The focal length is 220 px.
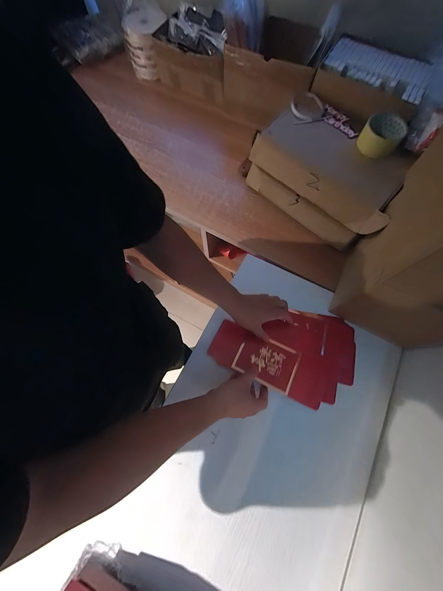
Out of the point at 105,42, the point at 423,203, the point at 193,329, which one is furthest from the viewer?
the point at 193,329

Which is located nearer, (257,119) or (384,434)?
(384,434)

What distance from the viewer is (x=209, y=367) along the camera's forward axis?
0.494m

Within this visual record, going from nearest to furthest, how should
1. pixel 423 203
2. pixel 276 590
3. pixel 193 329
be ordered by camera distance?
pixel 276 590
pixel 423 203
pixel 193 329

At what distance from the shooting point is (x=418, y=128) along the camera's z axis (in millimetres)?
487

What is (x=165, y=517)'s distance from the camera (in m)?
0.391

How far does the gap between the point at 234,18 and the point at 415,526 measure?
38.81 inches

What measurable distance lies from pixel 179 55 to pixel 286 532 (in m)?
1.120

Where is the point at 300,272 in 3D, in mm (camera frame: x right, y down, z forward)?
(191, -56, 542)

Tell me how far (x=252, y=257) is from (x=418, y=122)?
0.446 metres

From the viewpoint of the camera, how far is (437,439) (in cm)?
36.0

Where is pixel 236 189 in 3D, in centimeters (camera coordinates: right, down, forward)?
(4.1, -29.4, 62.0)

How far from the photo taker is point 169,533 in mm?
383

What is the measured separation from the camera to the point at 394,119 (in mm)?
487

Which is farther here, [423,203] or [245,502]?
[423,203]

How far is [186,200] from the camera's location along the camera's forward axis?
0.614 meters

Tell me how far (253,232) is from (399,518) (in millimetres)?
595

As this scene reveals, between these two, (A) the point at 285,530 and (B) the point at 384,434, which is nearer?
(A) the point at 285,530

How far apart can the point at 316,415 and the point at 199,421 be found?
25.6 centimetres

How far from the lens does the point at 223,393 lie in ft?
1.191

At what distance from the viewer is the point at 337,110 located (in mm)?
535

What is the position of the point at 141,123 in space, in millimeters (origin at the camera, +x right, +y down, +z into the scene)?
(-249, -533, 692)

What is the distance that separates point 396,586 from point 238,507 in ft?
0.766
